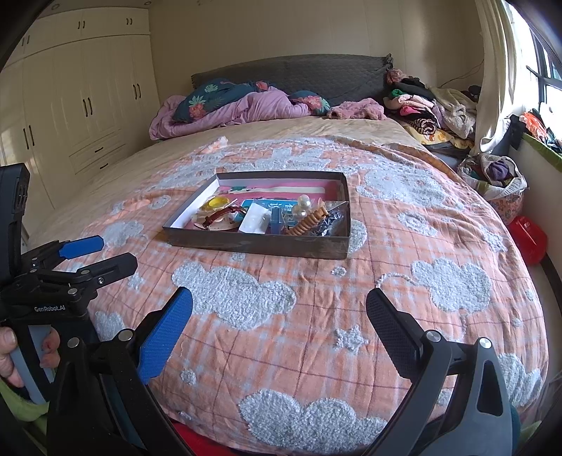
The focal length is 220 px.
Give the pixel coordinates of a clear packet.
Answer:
[255,219]

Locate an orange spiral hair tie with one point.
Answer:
[311, 219]

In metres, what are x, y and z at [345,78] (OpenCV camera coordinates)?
(0.625, -1.427, 1.581)

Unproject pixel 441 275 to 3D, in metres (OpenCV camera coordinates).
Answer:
(0.226, 0.063, 0.232)

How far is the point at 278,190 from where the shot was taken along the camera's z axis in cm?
46.6

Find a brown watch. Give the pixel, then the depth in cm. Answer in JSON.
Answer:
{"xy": [224, 211], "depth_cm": 33.6}

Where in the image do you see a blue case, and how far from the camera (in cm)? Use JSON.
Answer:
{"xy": [276, 221], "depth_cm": 32.4}

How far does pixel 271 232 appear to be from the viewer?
1.095 ft

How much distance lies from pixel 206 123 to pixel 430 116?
1.714 meters

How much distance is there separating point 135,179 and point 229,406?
2.921ft

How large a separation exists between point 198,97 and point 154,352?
1.756 metres

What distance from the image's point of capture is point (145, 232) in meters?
0.388

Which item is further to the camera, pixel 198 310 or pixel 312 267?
pixel 312 267

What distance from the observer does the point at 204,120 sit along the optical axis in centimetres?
144.4

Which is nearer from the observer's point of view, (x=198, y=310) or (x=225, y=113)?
(x=198, y=310)

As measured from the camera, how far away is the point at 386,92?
1538mm

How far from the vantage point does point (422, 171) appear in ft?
1.663

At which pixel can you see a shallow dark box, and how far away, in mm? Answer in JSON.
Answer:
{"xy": [260, 246], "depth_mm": 305}

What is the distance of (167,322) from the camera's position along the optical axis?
0.080 m

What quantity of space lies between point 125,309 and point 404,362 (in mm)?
343

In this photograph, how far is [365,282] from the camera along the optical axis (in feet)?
0.819

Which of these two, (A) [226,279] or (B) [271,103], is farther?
(B) [271,103]

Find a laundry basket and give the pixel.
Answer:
(495, 179)
